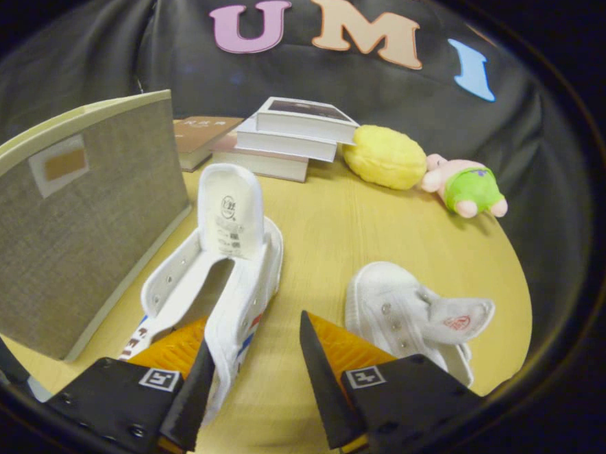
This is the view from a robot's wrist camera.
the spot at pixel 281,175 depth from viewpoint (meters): 0.364
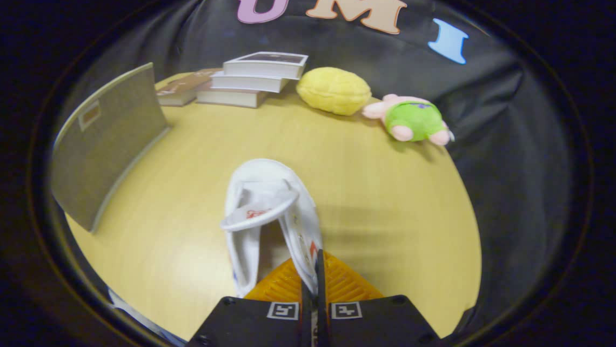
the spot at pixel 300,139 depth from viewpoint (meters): 0.309
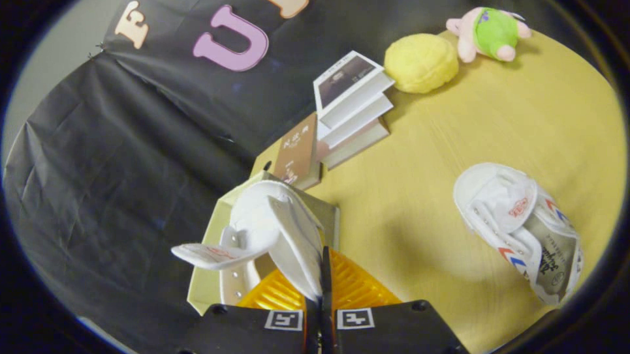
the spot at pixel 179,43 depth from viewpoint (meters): 0.607
